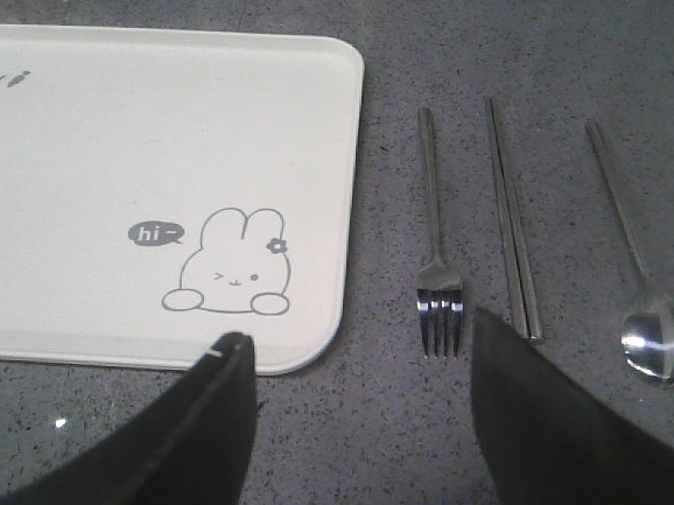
Input: Please find the distance between the spoon near x=658, y=336 and the gripper's fingertips.
Options: 47.9 centimetres | 10.9 centimetres | 22.9 centimetres
Output: 22.9 centimetres
Input: Is the white plate near x=168, y=167 at a distance of less than 40 centimetres from the tips of the gripper fingers?
Options: No | Yes
Output: Yes
Input: Distance from the end of the fingers to the fork near x=437, y=281, please.
Options: 19.8 centimetres | 7.8 centimetres | 12.4 centimetres | 31.5 centimetres
Output: 19.8 centimetres
